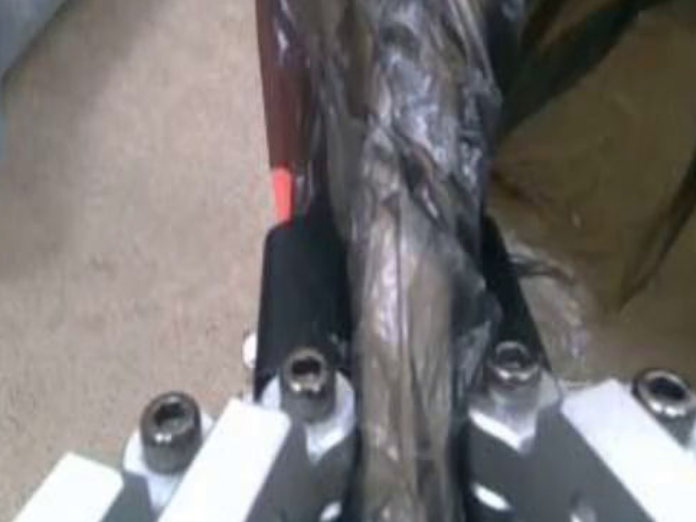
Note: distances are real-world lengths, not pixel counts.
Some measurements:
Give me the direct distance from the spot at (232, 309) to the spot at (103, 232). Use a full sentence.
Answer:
In the real scene, the spot at (232, 309) and the spot at (103, 232) are separated by 0.113 meters, point to point.
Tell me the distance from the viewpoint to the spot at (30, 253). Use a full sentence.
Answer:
The distance between the lens and the spot at (30, 253) is 0.524 meters.
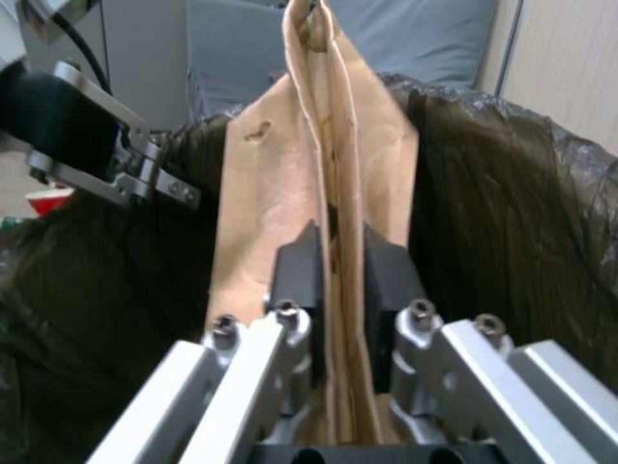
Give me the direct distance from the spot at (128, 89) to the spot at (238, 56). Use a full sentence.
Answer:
In the real scene, the spot at (128, 89) and the spot at (238, 56) are separated by 0.572 meters, point to point.
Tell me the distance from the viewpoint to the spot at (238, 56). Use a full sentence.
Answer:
The distance between the lens and the spot at (238, 56) is 1.579 meters.
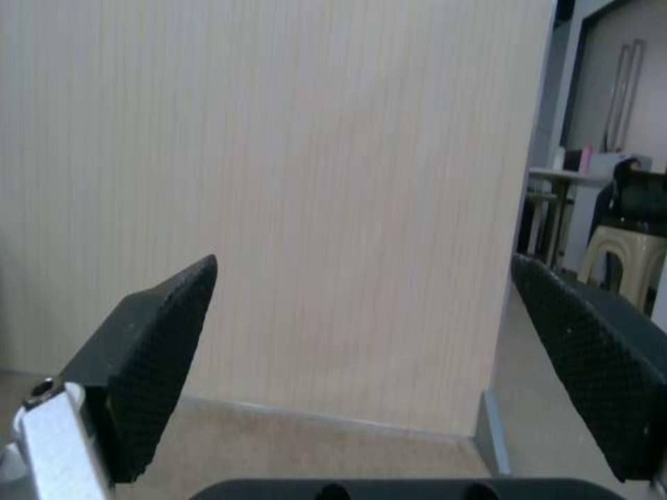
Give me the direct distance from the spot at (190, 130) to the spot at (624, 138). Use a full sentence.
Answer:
In the real scene, the spot at (190, 130) and the spot at (624, 138) are separated by 5.343 meters, point to point.
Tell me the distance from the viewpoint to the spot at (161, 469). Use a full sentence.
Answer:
The distance between the lens and the spot at (161, 469) is 0.620 meters.
